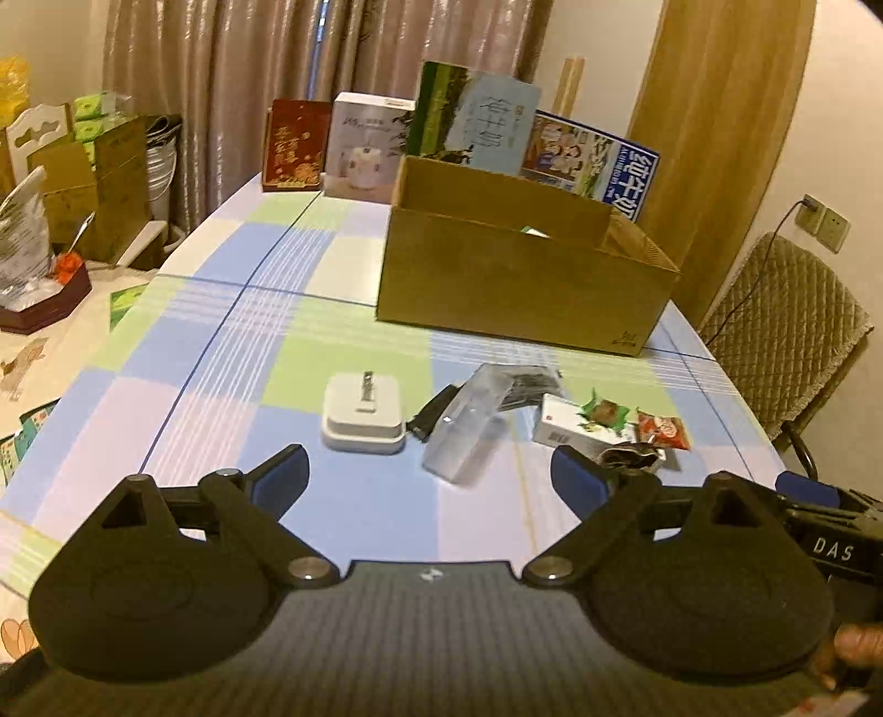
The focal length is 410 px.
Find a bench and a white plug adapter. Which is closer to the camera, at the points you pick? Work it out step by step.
Bench: pixel (220, 386), depth ≈ 32.4 cm
White plug adapter: pixel (363, 422), depth ≈ 29.4 cm
Compare the depths: 29.4 < 32.4
Answer: white plug adapter
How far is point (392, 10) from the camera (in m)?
1.13
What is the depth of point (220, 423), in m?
0.29
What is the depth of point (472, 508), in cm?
28.6
